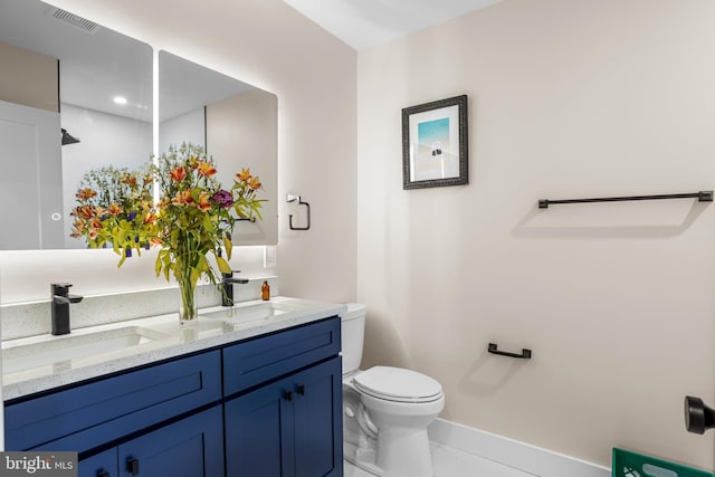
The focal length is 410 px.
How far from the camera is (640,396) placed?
1837 mm

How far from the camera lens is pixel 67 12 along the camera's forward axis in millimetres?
1436

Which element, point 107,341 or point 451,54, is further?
point 451,54

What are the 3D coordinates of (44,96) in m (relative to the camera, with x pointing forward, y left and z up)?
(1.40, 1.07, 0.48)

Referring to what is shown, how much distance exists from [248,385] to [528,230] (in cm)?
155

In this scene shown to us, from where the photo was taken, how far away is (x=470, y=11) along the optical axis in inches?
90.0

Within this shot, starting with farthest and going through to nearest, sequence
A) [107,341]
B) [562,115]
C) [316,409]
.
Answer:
[562,115] > [316,409] > [107,341]

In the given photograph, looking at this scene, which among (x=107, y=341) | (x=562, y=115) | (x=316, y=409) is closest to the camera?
(x=107, y=341)

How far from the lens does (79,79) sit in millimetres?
1496

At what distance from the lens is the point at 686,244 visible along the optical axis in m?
1.73

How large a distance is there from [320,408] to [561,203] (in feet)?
4.89

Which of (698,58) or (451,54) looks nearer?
(698,58)

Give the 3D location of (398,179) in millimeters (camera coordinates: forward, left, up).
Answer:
(2586, -256, 372)

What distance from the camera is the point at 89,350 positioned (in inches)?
52.9

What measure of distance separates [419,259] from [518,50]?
1251 mm

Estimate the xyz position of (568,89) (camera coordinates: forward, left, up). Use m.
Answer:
(2.01, -1.03, 0.73)

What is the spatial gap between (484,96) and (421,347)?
1493mm

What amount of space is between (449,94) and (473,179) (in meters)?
0.52

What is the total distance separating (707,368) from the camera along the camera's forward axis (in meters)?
1.70

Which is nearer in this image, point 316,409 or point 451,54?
point 316,409

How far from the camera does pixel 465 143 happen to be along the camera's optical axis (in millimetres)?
2299

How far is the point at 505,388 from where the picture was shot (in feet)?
7.19

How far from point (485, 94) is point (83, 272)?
2070 mm
